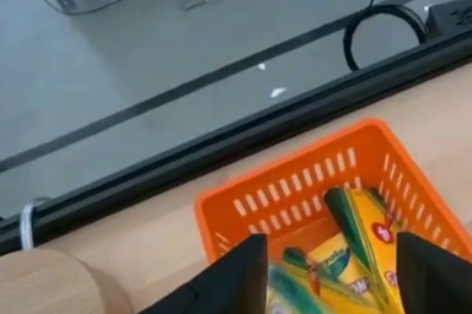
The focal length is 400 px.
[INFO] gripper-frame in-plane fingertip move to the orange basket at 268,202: left 2.4 centimeters; down 3.8 centimeters
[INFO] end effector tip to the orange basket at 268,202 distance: 12.4 centimeters
